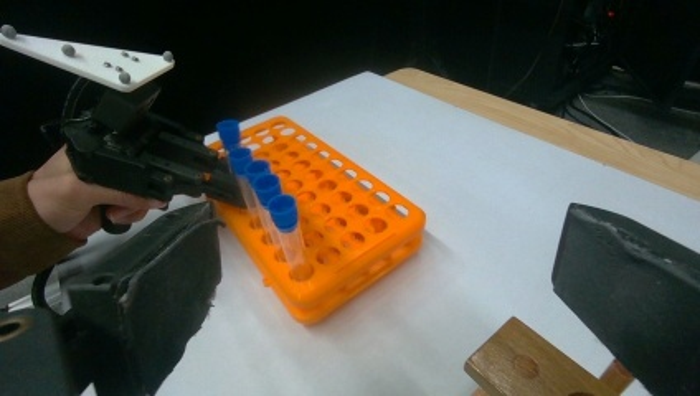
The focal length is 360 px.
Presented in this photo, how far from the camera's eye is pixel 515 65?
139.9 cm

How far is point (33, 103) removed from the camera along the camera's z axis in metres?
0.807

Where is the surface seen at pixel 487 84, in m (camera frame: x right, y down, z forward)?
(0.587, -0.479, 1.500)

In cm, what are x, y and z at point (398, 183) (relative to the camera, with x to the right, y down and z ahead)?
(5.4, -1.6, 38.7)

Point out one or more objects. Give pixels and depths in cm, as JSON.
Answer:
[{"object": "wooden block", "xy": [530, 365], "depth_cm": 15.1}]

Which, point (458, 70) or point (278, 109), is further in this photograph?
point (458, 70)

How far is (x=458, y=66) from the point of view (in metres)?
1.513

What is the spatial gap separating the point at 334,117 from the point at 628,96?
1.776m

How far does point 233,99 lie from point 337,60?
1.496 ft

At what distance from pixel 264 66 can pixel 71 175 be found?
3.280 feet

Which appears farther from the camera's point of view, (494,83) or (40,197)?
(494,83)

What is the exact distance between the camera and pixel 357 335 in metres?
0.260

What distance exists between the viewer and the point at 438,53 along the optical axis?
1.526 metres

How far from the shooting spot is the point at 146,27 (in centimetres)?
88.0

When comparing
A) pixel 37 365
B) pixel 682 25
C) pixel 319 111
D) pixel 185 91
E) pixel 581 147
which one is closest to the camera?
pixel 37 365

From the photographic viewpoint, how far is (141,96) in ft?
0.810

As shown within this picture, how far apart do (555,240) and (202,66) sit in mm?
1019

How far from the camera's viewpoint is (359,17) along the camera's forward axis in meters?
1.359
